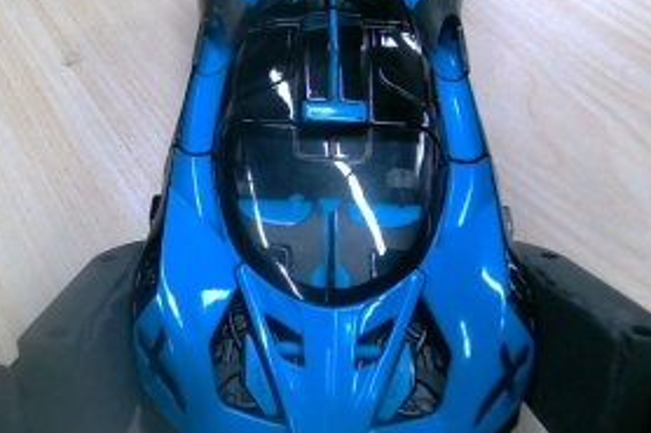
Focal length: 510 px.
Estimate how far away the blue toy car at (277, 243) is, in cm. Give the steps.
Actual span ≈ 5.5 cm
Endpoints: (148, 243), (509, 243)
Span in the image = 509 - 148 = 361 px
Distance from the camera = focal length * actual span / span in the image = 510 * 5.5 / 361 = 7.8 cm
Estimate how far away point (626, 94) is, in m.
0.140
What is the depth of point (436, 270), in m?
0.087
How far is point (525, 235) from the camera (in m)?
0.118
